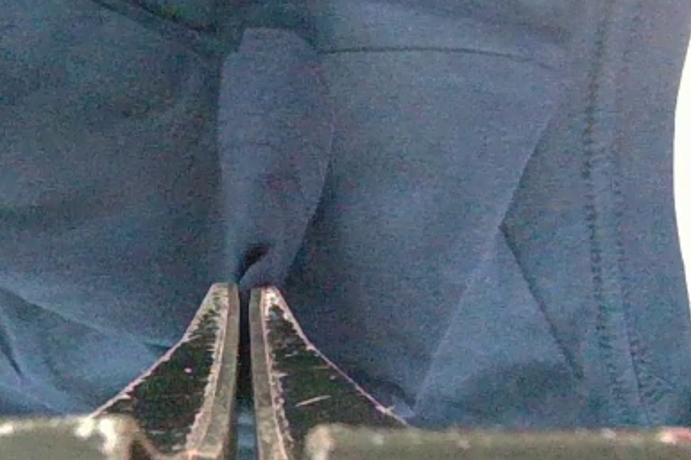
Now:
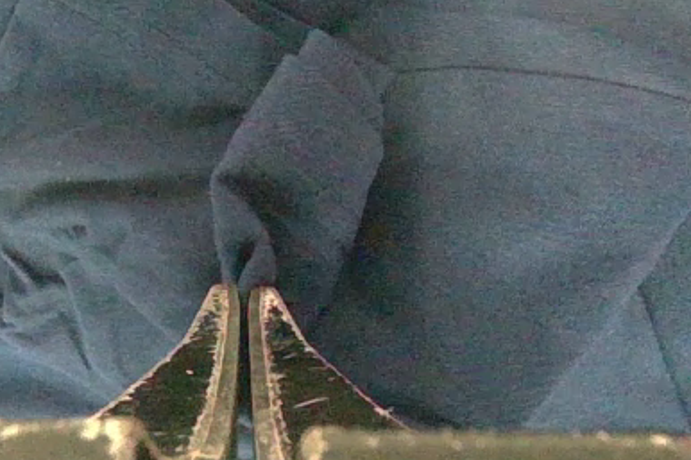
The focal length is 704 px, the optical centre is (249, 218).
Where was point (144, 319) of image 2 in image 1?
[63, 316]
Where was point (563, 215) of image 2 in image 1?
[427, 176]
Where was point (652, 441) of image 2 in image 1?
on the gripper
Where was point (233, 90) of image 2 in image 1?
[123, 92]
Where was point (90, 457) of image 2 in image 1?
on the gripper
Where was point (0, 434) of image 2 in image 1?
on the gripper
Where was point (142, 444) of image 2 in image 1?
on the gripper
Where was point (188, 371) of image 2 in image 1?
on the gripper
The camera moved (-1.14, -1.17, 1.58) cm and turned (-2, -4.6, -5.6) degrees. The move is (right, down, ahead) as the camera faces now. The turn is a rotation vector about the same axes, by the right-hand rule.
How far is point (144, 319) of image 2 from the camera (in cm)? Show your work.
In image 1: (63, 316)
Lens distortion: small
Corrected for the turn = (63, 316) rotated by (2, 4.6, 5.6) degrees = (116, 274)
Shift in y = 274 - 319 = -45 px
Pixels from centre = 274 - 218 = 56 px
Depth = (focal length · move down - pixels from centre · move ahead) / shift = (704 · (-1.17) - 56 · 1.58) / (-45) = (-823.68 - 88.48) / (-45) = -912.16 / (-45) = 20.3 cm
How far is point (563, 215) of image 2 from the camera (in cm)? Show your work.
In image 1: (427, 176)
Lens distortion: small
Corrected for the turn = (427, 176) rotated by (2, 4.6, 5.6) degrees = (494, 171)
Shift in x = 494 - 563 = -69 px
Pixels from centre = 494 - 249 = 245 px
Depth = (focal length · move right - pixels from centre · move ahead) / shift = (704 · (-1.14) - 245 · 1.58) / (-69) = (-802.56 - 387.1) / (-69) = -1189.66 / (-69) = 17.2 cm
